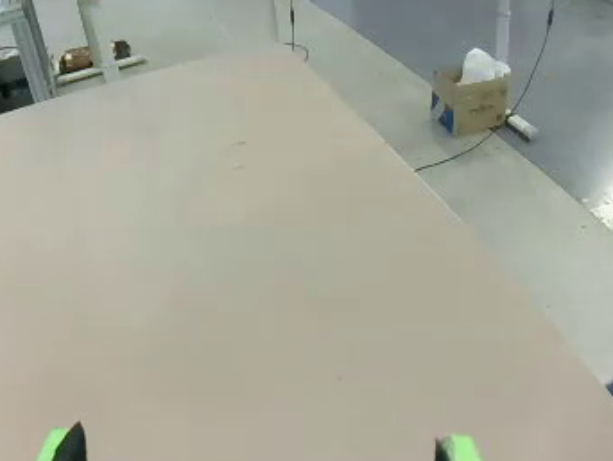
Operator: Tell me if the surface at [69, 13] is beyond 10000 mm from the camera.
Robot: no
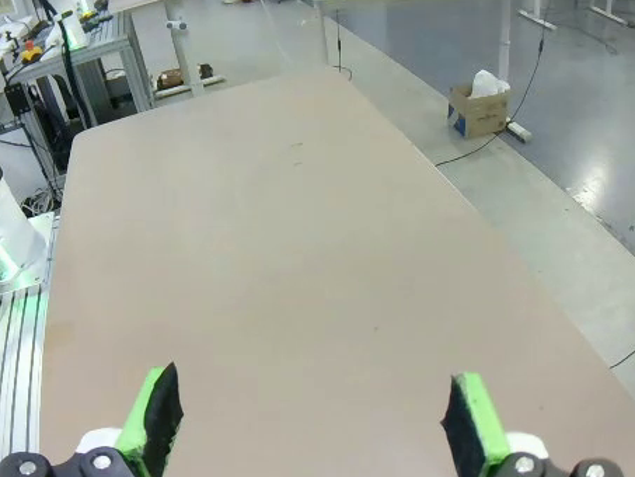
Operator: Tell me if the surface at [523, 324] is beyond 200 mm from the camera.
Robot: yes
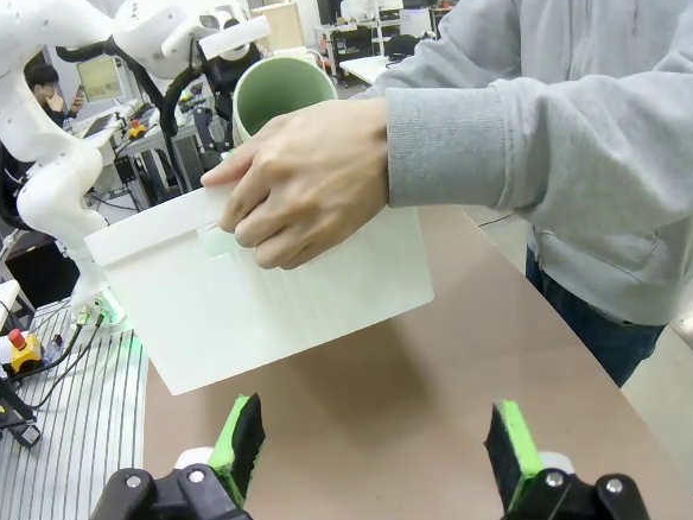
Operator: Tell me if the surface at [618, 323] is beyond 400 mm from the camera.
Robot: yes
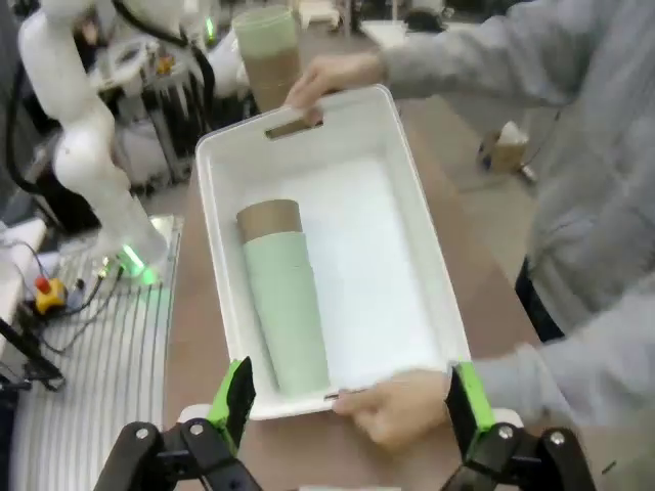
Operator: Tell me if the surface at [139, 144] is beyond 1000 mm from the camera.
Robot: yes
